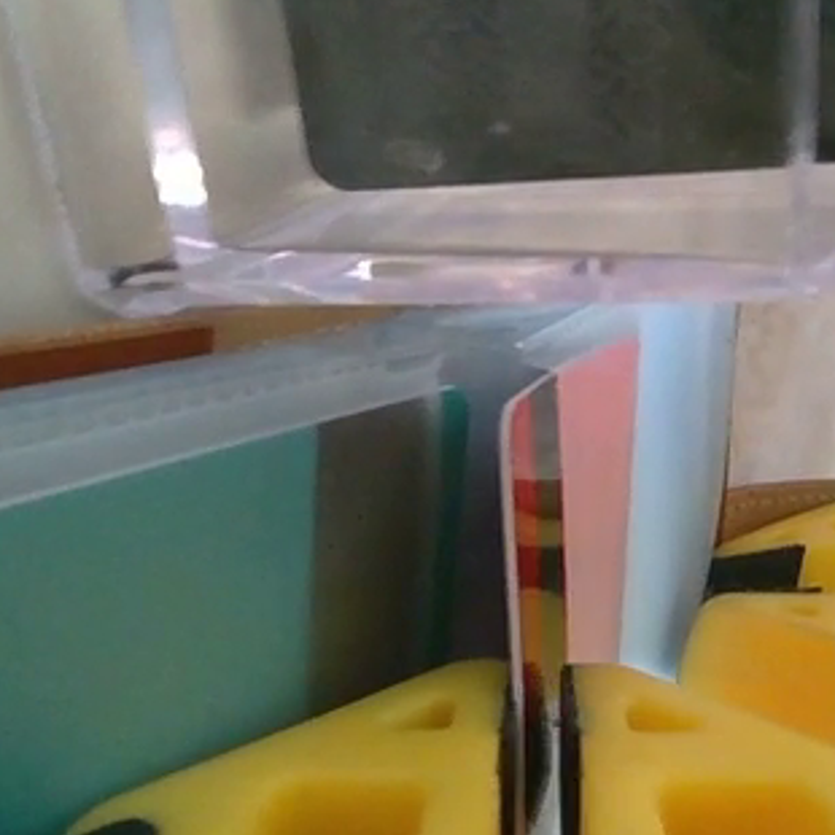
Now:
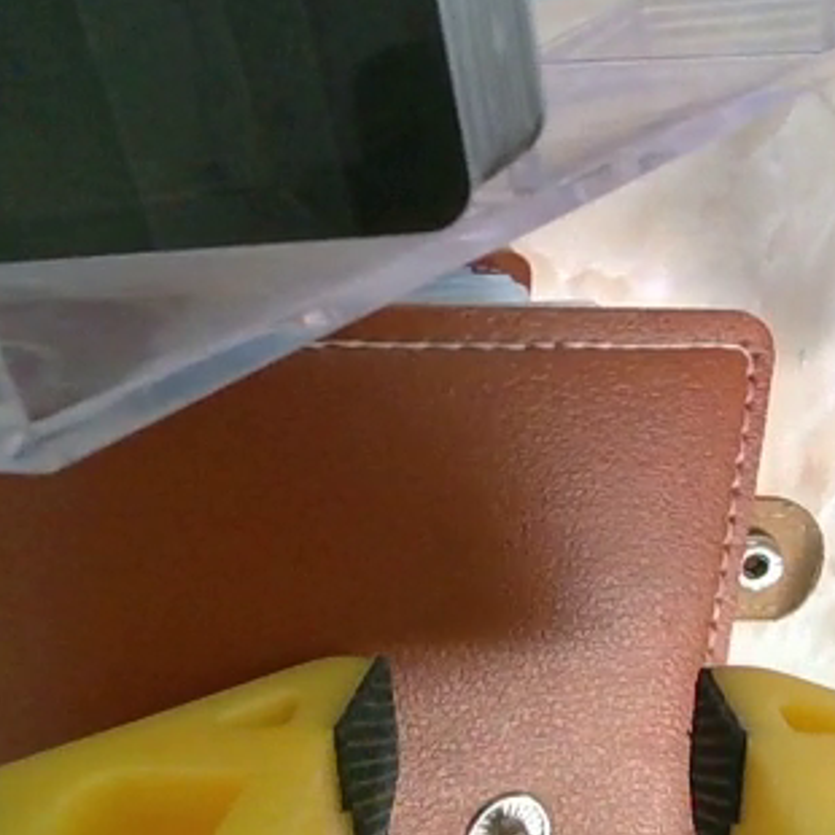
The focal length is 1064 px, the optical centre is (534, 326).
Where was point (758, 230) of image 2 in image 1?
out of view
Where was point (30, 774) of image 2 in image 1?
on the gripper
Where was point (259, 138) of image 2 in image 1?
out of view
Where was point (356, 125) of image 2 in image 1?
out of view
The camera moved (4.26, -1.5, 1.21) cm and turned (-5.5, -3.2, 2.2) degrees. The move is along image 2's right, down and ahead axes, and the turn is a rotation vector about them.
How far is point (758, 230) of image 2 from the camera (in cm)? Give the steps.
Match in image 1: out of view, so can't triangulate
Depth by eye ≈ 21.5 cm
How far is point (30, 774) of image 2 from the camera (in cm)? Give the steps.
Match in image 1: it moves with the camera, so can't triangulate
Depth by eye ≈ 6.8 cm
